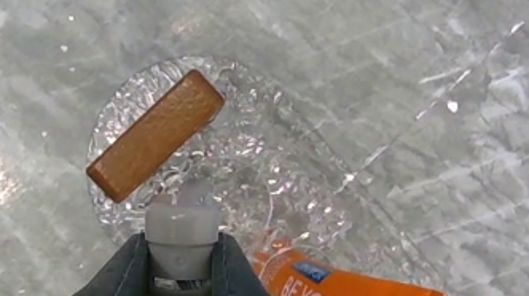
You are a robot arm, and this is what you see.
Query: Tell me the distance from the viewpoint to the small brown block at (153, 132). Give it in centimeters. Format: JSON
Result: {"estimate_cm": 24.2}
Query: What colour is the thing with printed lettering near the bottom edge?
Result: It is bright orange, with a small dark blue patch.
Query: Figure out the length of the small brown block at (153, 132). Give it in centimeters. Format: JSON
Result: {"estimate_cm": 5.9}
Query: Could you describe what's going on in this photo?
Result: A gripper reaches in from the bottom edge towards a brown rectangular block lying on crinkled, shiny clear material. An orange item with partly visible lettering lies at the lower right, and the surface all around is a mottled grey.
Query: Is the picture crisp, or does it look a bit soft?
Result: It looks a bit soft and grainy, though the main shapes are still easy to make out.
Query: teleop here, will the small brown block at (153, 132) fit between the pads at 3 centimetres open? Format: JSON
Result: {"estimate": true}
